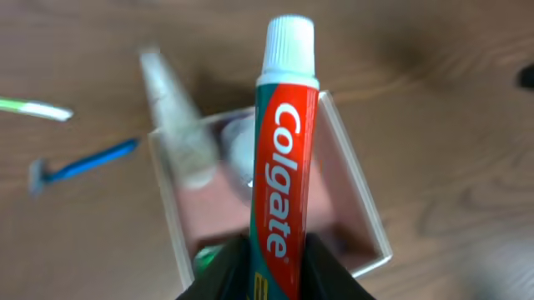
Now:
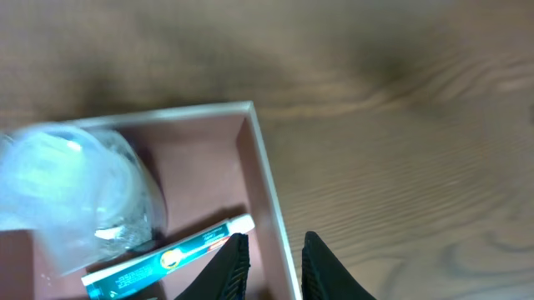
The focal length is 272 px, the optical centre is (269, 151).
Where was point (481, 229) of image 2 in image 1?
[490, 176]
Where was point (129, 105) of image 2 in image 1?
[222, 102]
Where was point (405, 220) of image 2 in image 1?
[431, 172]
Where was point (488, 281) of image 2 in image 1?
[498, 213]
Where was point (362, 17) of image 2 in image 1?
[381, 16]
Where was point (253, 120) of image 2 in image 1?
[325, 105]
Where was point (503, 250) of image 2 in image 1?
[508, 190]
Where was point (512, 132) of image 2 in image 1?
[511, 99]
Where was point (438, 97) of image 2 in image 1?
[448, 76]
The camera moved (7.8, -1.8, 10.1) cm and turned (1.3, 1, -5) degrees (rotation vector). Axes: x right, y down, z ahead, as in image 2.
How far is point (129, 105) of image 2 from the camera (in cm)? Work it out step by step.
Same point in image 1: (222, 102)
Lens distortion: small
With the camera's turn undone = (222, 102) rotated by (-1.3, -1, 5) degrees = (221, 104)
Parallax in x = 221 - 129 = 92 px
Pixels from centre = 221 - 269 = -48 px
Depth = (focal length × move right - pixels from centre × move ahead) / parallax = (272 × 7.8 - (-48) × 10.1) / 92 = (2121.6 - (-484.8)) / 92 = 2606.4 / 92 = 28.3 cm
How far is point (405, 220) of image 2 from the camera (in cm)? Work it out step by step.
Same point in image 1: (431, 172)
Lens distortion: small
With the camera's turn undone = (431, 172) rotated by (-1.3, -1, 5) degrees = (422, 192)
Parallax in y = 192 - 220 = -28 px
Pixels from centre = 192 - 151 = 41 px
Depth = (focal length × move down - pixels from centre × move ahead) / parallax = (272 × (-1.8) - 41 × 10.1) / (-28) = (-489.6 - 414.1) / (-28) = -903.7 / (-28) = 32.3 cm
